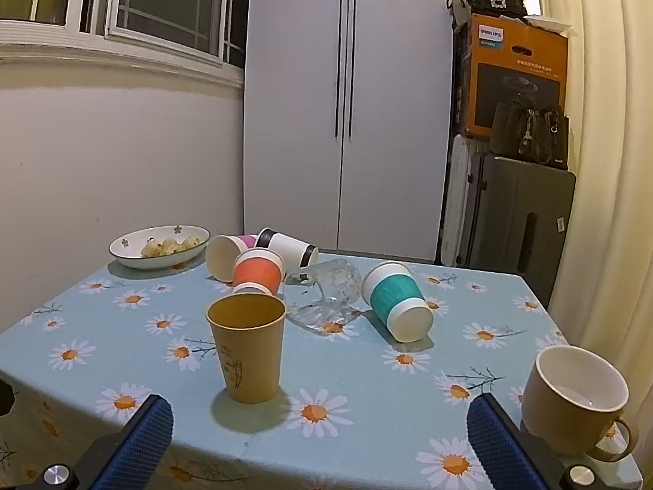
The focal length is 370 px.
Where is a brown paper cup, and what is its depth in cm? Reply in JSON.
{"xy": [260, 344], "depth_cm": 30.1}
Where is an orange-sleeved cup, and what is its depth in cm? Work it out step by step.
Position in the image: (260, 269)
Edge pixels: (233, 270), (285, 272)
Span in the image = sqrt((285 - 233)**2 + (272 - 270)**2) = 52 px
Real span ~ 7.0 cm
Distance = focal length * real span / span in the image = 370 * 7.0 / 52 = 49.8 cm
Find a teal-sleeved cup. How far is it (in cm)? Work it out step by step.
Position in the image: (389, 288)
Edge pixels: (376, 315), (420, 290)
Span in the image = sqrt((420 - 376)**2 + (315 - 290)**2) = 51 px
Real span ~ 6.1 cm
Distance = focal length * real span / span in the image = 370 * 6.1 / 51 = 44.3 cm
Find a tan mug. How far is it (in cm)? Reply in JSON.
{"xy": [572, 420], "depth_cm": 23.1}
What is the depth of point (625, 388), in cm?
23.4
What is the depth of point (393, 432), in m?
0.303
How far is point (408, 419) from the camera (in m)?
0.318
